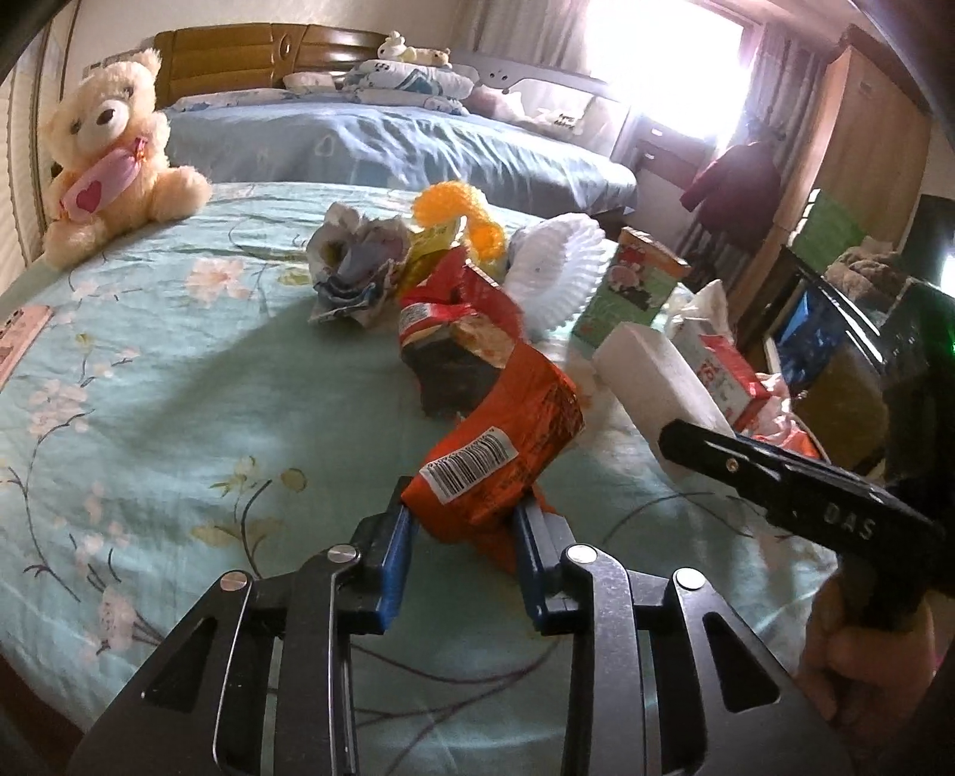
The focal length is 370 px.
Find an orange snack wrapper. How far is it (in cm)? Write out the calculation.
Position in the image: (501, 459)
Endpoints: (454, 542), (542, 354)
Size in the image = √((542 - 454)² + (542 - 354)²) = 208 px
True size ≈ 6.4 cm
Depth = focal length · true size / size in the image = 370 · 6.4 / 208 = 11.4 cm
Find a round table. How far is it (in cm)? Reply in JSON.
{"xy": [149, 382], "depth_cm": 14.1}
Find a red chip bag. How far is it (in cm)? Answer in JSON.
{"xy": [459, 333], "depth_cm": 14.9}
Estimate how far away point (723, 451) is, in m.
0.11
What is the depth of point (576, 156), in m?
1.00
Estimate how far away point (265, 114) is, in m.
0.52
